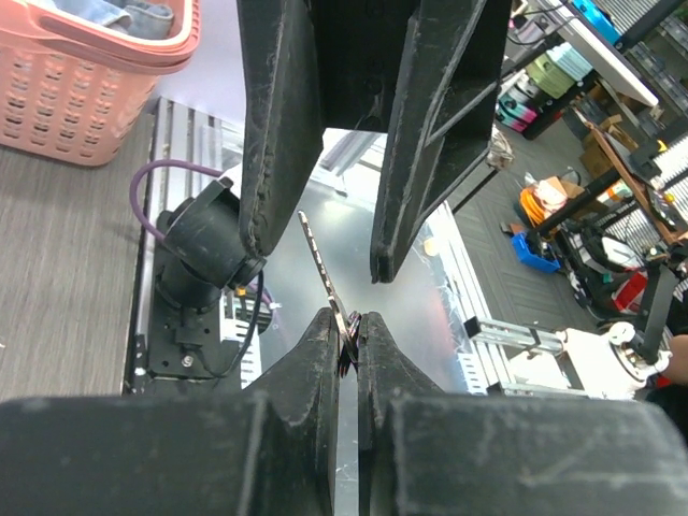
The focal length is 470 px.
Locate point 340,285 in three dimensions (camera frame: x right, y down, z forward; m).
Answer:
(-0.005, 0.038, 0.651)

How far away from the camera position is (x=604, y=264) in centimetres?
330.6

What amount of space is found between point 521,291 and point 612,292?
36.14 inches

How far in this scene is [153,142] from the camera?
601 mm

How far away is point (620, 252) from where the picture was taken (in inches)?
129.40

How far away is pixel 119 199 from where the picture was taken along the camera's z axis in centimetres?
52.2

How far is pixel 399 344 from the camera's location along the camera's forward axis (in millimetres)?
653

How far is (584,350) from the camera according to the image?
2.677 ft

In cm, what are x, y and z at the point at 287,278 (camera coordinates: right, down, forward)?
(-7.2, 2.7, 59.9)

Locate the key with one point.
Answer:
[321,269]

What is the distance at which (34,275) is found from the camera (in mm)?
422

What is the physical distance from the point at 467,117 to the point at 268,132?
0.07 m

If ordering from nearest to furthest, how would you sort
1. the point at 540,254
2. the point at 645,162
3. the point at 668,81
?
the point at 645,162 → the point at 540,254 → the point at 668,81

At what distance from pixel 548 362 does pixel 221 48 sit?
28.90 inches

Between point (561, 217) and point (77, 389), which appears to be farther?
point (561, 217)

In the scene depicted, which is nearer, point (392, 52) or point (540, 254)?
point (392, 52)

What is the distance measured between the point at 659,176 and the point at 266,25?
3191 millimetres

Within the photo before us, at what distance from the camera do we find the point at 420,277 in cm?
77.6
